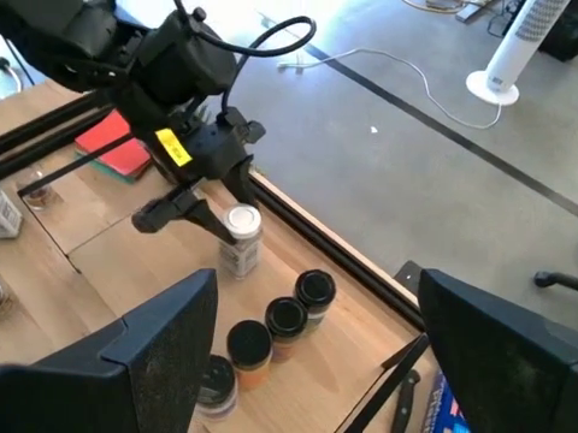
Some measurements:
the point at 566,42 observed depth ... 2.471 meters.
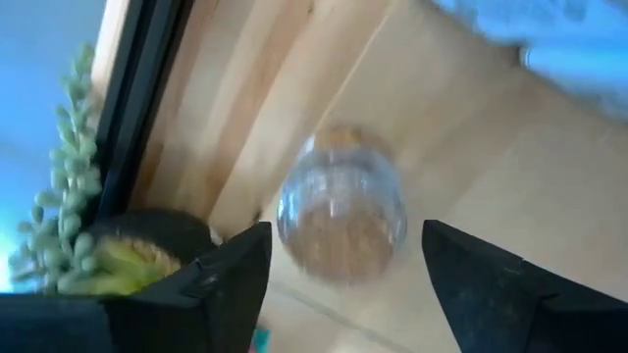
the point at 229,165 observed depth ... 0.196 meters.
